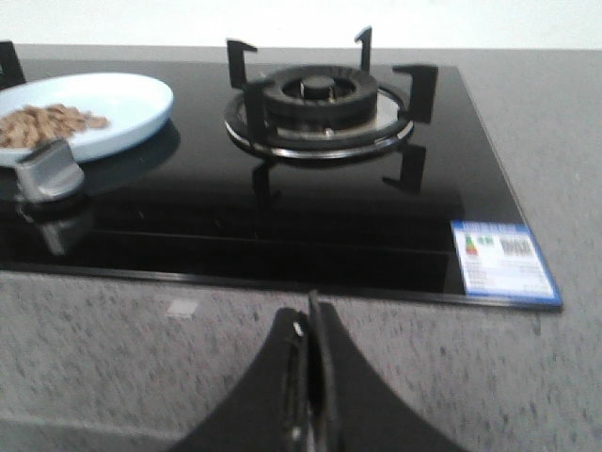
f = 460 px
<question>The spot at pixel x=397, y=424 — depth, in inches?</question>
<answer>About 2.6 inches.</answer>
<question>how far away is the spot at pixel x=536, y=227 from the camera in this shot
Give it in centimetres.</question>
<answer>About 30.0 centimetres.</answer>
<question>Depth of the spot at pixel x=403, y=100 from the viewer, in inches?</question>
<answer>About 17.2 inches.</answer>
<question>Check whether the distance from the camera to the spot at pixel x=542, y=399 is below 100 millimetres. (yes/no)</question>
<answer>No.</answer>
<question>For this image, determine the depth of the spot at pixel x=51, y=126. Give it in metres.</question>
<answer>About 0.410 metres.</answer>
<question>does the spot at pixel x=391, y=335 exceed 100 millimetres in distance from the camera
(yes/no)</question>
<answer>Yes.</answer>
